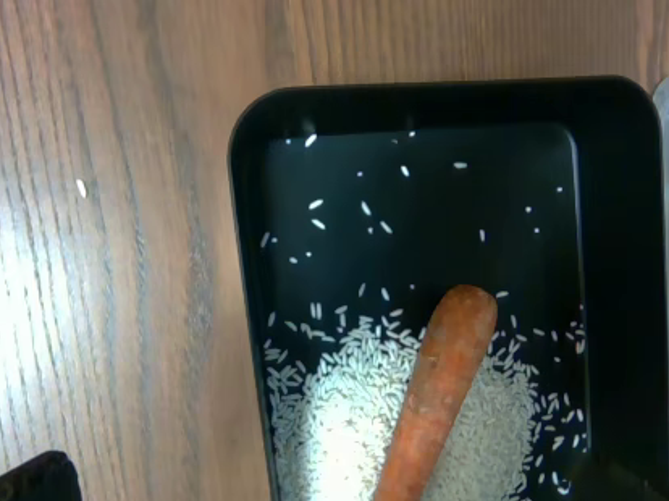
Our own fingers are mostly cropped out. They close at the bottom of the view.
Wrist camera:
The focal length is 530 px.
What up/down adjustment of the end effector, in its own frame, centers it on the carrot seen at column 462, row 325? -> down by 3.8 cm
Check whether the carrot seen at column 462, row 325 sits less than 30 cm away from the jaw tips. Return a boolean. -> true
